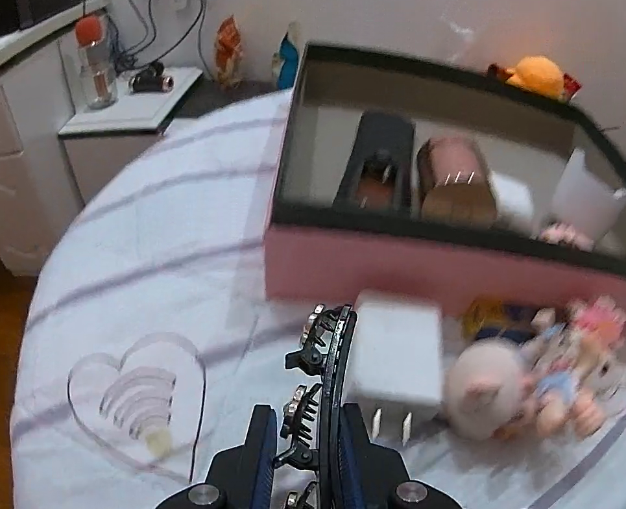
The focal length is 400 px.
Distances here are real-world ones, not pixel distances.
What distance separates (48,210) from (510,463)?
3.594 feet

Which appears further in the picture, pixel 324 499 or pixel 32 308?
pixel 32 308

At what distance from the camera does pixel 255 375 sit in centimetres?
16.4

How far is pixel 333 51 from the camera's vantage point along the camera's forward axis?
0.32 meters

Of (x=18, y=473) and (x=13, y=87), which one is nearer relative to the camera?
(x=18, y=473)

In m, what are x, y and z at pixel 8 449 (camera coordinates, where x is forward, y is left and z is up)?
(0.695, 0.767, -0.454)

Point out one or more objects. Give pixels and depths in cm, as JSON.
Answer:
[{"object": "white charger", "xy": [398, 354], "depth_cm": 15.7}, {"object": "pink pig doll", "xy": [487, 387], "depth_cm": 13.2}, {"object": "white nightstand", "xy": [130, 115], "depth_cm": 90.0}, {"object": "black hair clip", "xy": [330, 373], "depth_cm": 11.5}]

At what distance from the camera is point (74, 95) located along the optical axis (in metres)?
0.90

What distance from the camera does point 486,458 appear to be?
14.6 centimetres

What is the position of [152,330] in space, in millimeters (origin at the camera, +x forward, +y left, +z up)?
(173, 75, -34)

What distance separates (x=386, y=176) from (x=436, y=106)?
0.15 metres

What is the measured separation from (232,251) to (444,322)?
118mm

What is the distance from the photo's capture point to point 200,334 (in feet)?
0.57

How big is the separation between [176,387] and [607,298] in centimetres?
23.0

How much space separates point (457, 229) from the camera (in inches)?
6.43

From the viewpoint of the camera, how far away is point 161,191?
0.24 m

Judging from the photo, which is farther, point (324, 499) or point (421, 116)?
point (421, 116)

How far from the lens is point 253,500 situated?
0.231 feet
